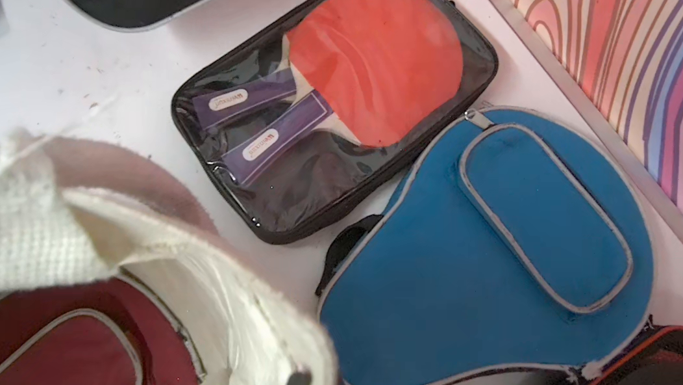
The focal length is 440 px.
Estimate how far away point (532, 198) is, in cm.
36.1
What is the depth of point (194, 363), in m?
0.311
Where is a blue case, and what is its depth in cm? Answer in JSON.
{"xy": [498, 274], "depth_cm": 34.3}
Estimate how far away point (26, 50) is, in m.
0.426
